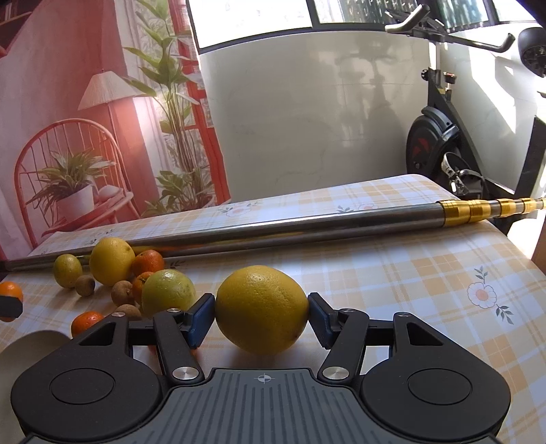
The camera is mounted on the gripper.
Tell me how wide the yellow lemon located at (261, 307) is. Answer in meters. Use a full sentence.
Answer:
The yellow lemon located at (261, 307) has a width of 0.049 meters.
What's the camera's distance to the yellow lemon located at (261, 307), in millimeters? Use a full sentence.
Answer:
The depth of the yellow lemon located at (261, 307) is 118 millimeters.
